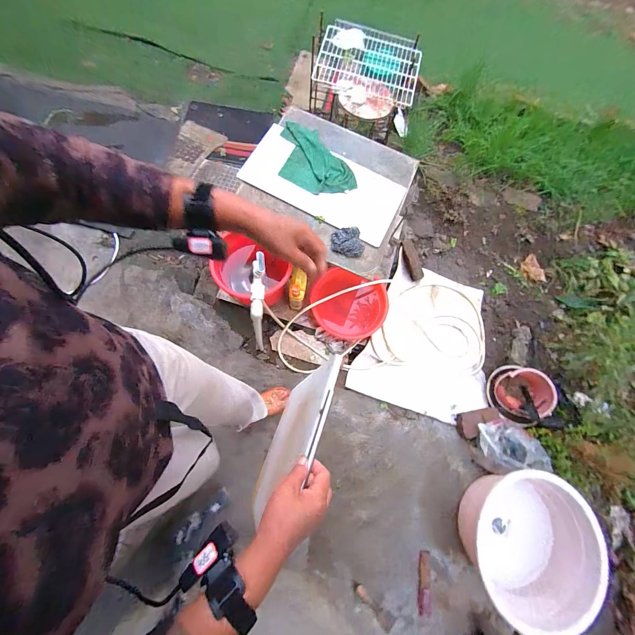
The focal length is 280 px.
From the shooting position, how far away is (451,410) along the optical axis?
4.313 feet

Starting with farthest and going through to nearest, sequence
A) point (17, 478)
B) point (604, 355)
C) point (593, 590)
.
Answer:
point (604, 355) → point (593, 590) → point (17, 478)

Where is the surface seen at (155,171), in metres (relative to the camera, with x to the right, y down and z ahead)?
(-0.199, -0.180, 0.342)

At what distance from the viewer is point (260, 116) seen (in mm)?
1727

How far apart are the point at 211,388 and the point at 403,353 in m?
1.04

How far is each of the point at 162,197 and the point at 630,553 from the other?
7.012 ft

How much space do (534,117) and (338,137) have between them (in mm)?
1385

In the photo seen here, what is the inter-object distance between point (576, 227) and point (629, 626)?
6.254 feet

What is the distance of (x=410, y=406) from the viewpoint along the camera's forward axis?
1.30 metres

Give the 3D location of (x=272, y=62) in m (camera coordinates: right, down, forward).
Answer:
(-0.291, -1.642, 1.796)

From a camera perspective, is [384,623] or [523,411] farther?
[523,411]

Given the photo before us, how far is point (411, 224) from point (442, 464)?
1304mm

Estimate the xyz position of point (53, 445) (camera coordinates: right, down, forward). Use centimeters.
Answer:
(-17.3, 8.3, 18.2)

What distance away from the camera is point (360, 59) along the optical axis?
1.41 meters

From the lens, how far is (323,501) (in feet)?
1.24

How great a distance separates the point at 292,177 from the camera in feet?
3.47

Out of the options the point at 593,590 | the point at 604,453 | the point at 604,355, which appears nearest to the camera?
the point at 593,590

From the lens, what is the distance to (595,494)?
4.115 ft

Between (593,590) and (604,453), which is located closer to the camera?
(593,590)

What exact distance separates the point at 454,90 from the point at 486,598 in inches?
104.93

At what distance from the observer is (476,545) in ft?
3.60

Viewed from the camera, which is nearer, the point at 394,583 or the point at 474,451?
the point at 394,583

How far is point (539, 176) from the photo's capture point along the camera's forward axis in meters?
1.69
